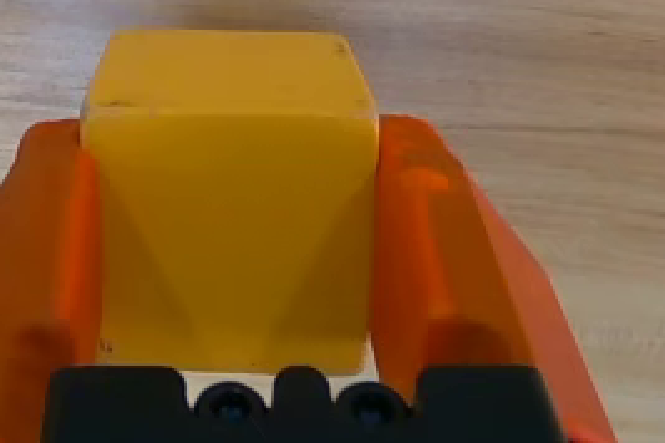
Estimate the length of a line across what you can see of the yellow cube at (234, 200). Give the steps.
Actual span ≈ 3.7 cm
Edges: (104, 198), (373, 203)
Span in pixels = √((373 − 104)² + (203 − 198)²) = 269 px
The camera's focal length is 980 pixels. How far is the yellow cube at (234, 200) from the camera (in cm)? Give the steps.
Distance = focal length × actual span ÷ span in pixels = 980 × 3.7 ÷ 269 = 13.5 cm
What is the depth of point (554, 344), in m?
0.10
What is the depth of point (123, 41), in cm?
15.6
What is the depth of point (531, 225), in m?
0.24
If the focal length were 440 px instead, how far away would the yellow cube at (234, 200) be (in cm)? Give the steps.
Distance = focal length × actual span ÷ span in pixels = 440 × 3.7 ÷ 269 = 6.1 cm
